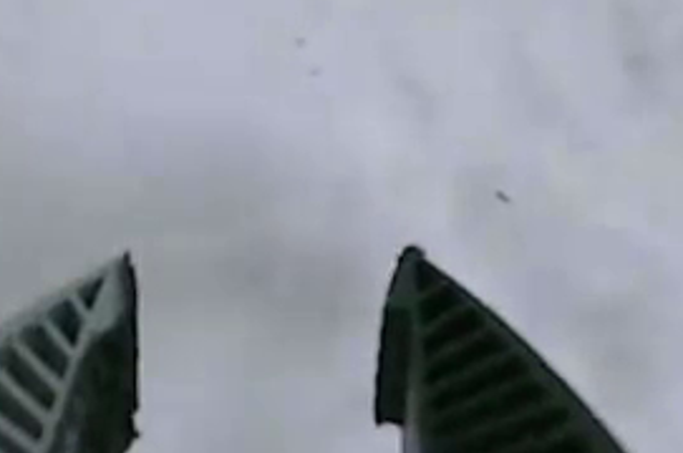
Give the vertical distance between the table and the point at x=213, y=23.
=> approximately 0.000 m
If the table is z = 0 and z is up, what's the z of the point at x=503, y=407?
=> approximately 0.037 m
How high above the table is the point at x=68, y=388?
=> approximately 0.037 m
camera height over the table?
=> approximately 0.138 m
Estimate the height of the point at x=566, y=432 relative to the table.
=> approximately 0.040 m
